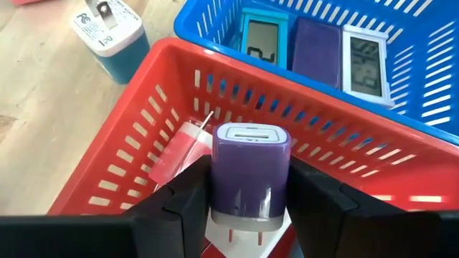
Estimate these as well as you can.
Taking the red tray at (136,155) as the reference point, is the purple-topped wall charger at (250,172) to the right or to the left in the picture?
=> Right
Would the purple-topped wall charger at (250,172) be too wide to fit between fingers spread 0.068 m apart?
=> Nope
